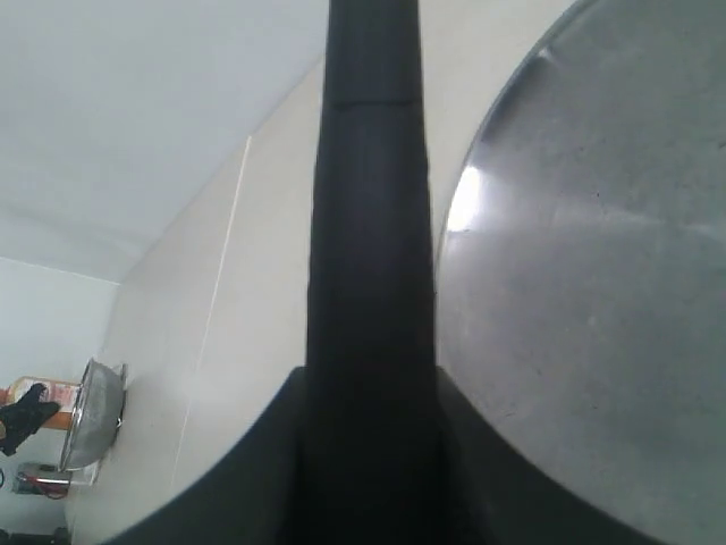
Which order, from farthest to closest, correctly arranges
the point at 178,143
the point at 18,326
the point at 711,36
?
1. the point at 18,326
2. the point at 178,143
3. the point at 711,36

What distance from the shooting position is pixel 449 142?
315 millimetres

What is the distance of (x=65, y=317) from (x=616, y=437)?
168.3cm

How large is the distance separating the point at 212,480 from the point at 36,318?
172.3 cm

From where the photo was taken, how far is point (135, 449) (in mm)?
833

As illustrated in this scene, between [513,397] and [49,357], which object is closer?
[513,397]

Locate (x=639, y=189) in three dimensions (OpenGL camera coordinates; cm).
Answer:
(9.5, 2.1, -19.4)

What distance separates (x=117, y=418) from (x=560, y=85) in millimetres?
1020

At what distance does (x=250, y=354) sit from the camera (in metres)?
0.509

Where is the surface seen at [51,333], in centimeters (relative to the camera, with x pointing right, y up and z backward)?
(-85.9, -22.9, -156.6)

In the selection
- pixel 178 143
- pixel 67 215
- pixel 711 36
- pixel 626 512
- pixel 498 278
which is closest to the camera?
pixel 626 512

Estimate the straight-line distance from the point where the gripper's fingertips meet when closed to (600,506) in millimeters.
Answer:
94

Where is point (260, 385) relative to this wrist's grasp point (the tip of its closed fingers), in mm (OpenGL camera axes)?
(-85, -78, -345)

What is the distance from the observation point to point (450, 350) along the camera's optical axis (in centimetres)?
23.7

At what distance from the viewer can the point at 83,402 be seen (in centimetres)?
100.6

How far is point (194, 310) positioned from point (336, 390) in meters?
0.710

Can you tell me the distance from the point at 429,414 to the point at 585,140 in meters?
0.167

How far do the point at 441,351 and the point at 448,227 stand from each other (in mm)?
57

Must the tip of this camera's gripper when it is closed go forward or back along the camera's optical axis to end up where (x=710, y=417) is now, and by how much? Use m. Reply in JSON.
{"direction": "forward", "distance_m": 0.031}

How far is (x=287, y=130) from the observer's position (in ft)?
1.999

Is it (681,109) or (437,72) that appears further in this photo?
(437,72)

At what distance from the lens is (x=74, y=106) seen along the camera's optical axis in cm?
75.2

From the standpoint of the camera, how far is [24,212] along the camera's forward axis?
1.205 meters

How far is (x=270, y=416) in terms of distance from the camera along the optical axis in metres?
0.090

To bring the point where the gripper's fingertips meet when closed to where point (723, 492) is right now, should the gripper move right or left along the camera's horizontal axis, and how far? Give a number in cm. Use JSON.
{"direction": "right", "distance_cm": 8.9}

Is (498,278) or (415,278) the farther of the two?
(498,278)

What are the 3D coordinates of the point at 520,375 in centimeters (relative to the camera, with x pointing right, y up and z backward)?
(5.9, -4.6, -20.9)
